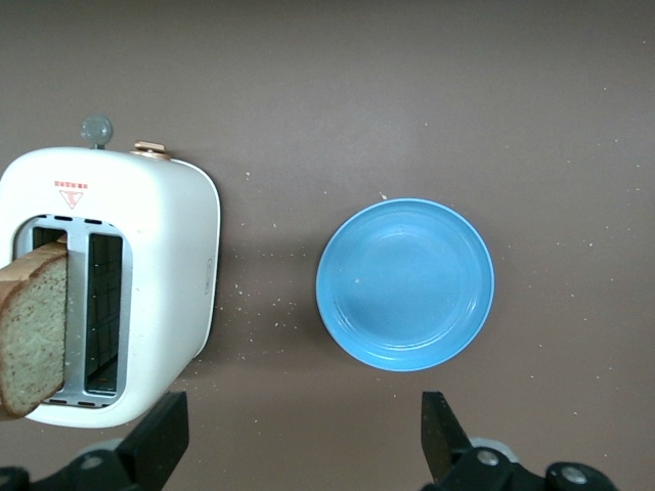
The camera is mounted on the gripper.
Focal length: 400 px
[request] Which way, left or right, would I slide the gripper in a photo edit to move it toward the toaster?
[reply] left
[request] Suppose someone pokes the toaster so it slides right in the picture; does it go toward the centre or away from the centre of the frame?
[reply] toward the centre
